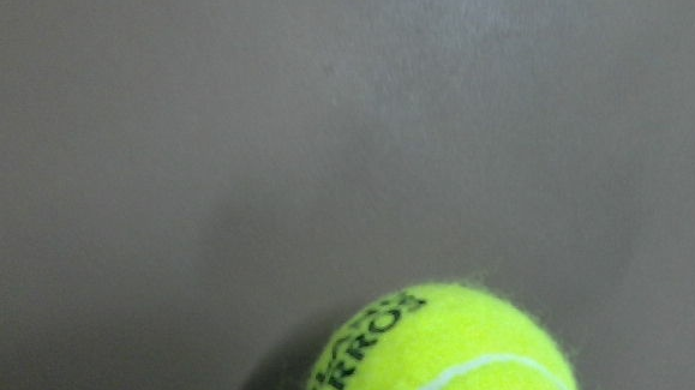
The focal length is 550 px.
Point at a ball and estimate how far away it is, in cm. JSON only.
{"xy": [438, 361], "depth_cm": 12.5}
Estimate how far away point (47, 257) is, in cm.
16.6
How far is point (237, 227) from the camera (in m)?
0.18
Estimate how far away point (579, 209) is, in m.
0.20
